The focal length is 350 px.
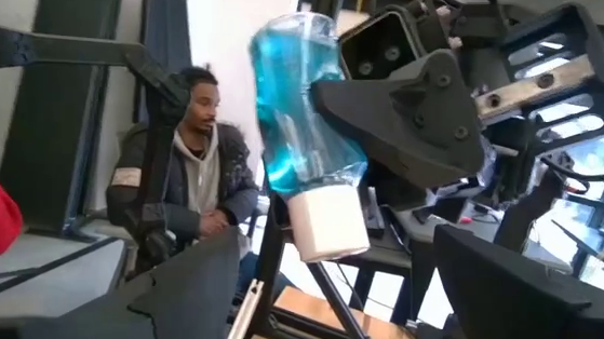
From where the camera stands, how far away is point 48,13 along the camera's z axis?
222.1cm

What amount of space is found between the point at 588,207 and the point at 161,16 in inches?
157.08

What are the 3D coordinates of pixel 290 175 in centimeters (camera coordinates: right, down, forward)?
(-0.4, 0.2, 10.7)

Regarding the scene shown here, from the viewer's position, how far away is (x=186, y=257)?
0.266ft

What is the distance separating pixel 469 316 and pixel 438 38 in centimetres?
16.2

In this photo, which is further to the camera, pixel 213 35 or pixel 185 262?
pixel 213 35

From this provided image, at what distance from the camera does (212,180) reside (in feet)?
4.81

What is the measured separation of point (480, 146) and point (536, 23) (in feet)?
0.22

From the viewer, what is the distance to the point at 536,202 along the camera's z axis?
0.47 metres

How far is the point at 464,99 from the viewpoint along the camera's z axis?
14.3 centimetres

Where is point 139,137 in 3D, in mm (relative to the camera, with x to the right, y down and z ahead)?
(-599, -118, 1304)

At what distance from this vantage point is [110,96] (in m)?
2.51

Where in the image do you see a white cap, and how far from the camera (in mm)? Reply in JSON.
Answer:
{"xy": [330, 221], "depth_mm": 99}

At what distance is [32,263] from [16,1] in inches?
61.52

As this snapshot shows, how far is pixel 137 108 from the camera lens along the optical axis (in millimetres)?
2623

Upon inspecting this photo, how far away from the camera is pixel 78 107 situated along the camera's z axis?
2334 mm

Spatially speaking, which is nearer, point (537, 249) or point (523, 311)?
point (523, 311)

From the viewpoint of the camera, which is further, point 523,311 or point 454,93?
point 454,93
